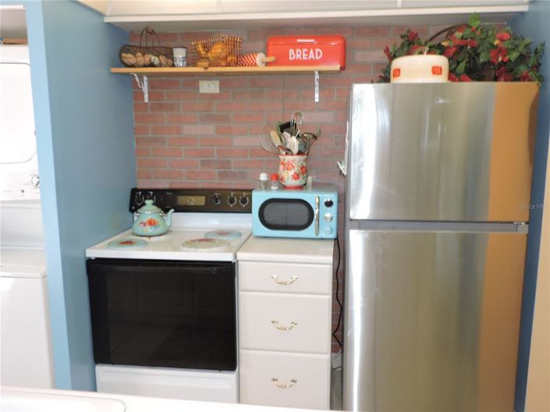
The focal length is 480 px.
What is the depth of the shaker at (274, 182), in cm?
259.1
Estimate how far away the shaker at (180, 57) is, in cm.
264.0
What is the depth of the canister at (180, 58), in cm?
264.0
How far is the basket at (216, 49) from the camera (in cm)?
272.5
